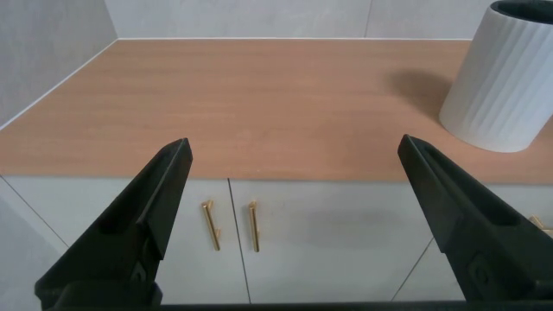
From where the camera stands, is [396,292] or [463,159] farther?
[396,292]

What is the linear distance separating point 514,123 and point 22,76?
2.975ft

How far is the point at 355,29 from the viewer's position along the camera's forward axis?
34.25 inches

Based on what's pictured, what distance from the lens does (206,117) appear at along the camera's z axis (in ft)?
1.79

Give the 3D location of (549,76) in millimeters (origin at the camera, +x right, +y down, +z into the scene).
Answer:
(371, -110, 377)

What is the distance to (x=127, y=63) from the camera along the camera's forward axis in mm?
752

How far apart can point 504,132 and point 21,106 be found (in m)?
0.90

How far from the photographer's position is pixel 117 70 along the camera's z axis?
71.8 centimetres

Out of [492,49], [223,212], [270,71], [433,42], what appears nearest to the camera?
[492,49]

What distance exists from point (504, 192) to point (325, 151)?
0.31 m

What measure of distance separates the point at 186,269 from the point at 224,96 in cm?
45.3

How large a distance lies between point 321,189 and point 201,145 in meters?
0.21

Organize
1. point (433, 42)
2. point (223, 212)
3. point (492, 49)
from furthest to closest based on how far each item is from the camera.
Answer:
1. point (433, 42)
2. point (223, 212)
3. point (492, 49)

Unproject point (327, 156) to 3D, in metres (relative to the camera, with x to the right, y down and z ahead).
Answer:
(0.084, -0.002, 0.455)

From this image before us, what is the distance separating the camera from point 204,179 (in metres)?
0.45

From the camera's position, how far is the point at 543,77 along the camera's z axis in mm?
379

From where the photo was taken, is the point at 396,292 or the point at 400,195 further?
the point at 396,292

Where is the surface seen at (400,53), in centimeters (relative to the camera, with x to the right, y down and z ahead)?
(36.3, -30.4, 81.0)

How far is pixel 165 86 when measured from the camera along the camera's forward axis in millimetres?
644

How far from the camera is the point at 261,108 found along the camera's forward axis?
0.57 metres

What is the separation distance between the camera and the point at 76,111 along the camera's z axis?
1.863ft

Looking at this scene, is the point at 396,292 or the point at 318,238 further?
the point at 396,292

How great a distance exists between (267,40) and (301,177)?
608mm
